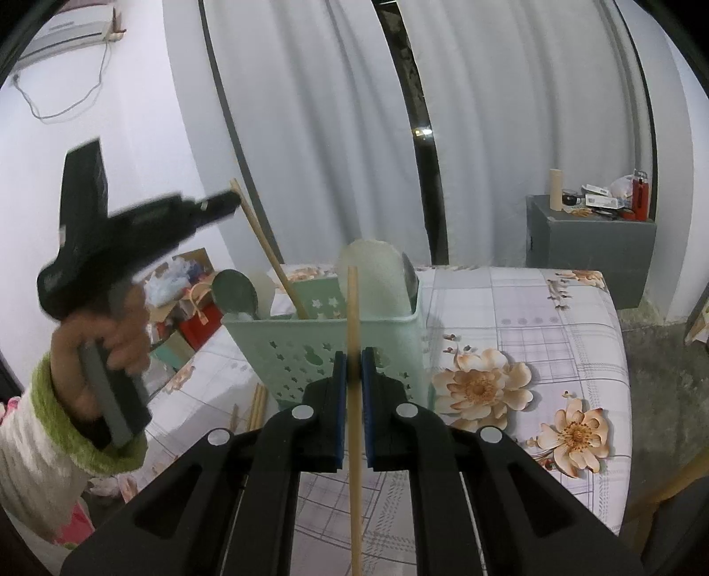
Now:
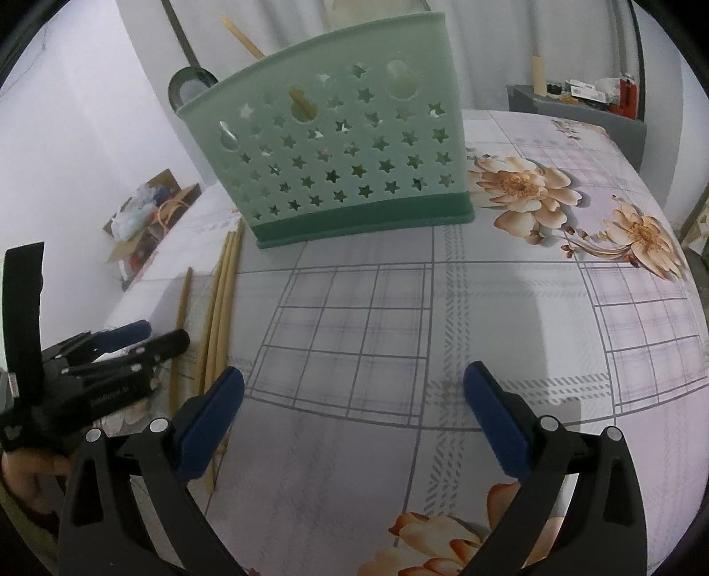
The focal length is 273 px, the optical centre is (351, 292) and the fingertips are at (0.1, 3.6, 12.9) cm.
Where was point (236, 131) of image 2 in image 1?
[266, 352]
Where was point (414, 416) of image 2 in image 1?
[354, 546]
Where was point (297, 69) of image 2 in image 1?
[308, 335]
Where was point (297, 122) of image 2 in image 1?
[308, 363]
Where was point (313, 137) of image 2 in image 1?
[319, 373]
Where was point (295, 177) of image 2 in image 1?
[307, 386]
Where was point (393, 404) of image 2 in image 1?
[345, 537]
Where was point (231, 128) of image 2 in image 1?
[263, 349]
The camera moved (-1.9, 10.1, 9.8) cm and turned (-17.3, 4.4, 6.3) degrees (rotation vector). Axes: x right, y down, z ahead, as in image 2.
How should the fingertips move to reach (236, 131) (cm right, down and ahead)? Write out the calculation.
Match in image 1: (266, 352)
Lens distortion: too large to triangulate
Depth by eye ≈ 14.9 cm
Right of the camera ≈ -7.8 cm
Down from the camera ≈ -10.8 cm
Offset = (right, down, depth) − fingertips = (-7.8, -10.8, 14.9) − (0.1, 3.6, 12.9) = (-7.9, -14.4, 2.0) cm
Between the fingers? no
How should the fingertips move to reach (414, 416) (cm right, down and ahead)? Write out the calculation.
Match in image 1: (354, 546)
Lens distortion: too large to triangulate
Depth by eye ≈ 11.2 cm
Right of the camera ≈ 2.8 cm
Down from the camera ≈ 5.6 cm
Offset = (right, down, depth) − fingertips = (2.8, 5.6, 11.2) − (0.1, 3.6, 12.9) = (2.7, 2.0, -1.7) cm
Between the fingers? maybe
